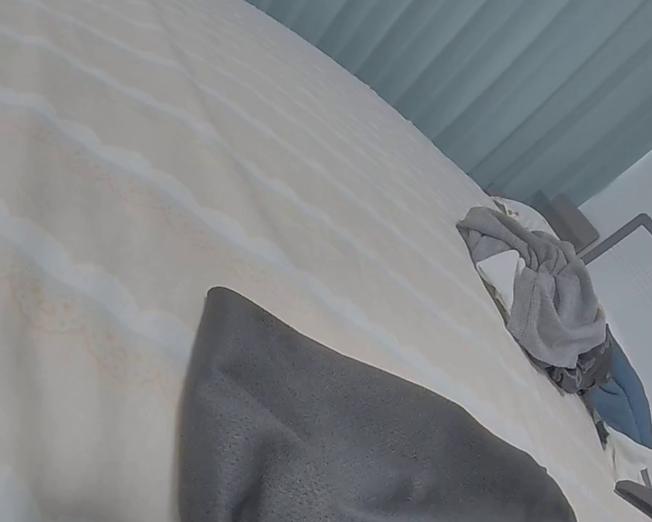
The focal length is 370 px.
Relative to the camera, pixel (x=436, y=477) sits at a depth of 158mm.
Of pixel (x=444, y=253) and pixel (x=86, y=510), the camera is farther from pixel (x=444, y=253).
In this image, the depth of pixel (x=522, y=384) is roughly 367mm.
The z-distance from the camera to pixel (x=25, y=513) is 55mm.
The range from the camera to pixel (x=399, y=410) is 161mm.
